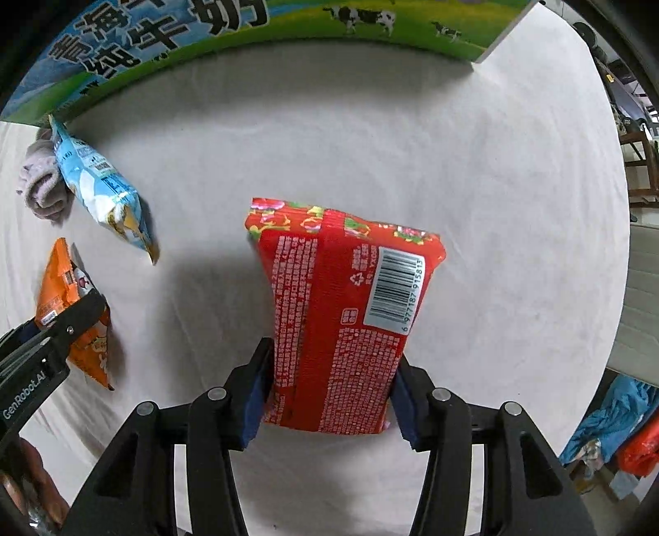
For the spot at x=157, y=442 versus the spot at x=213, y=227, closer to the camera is the spot at x=157, y=442.
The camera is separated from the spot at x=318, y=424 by 0.098 m.
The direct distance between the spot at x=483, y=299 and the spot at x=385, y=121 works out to 0.094 m.
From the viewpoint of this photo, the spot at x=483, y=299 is 0.106 m away.
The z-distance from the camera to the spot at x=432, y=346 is 0.111 m.
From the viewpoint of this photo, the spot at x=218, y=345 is 0.112 m away.
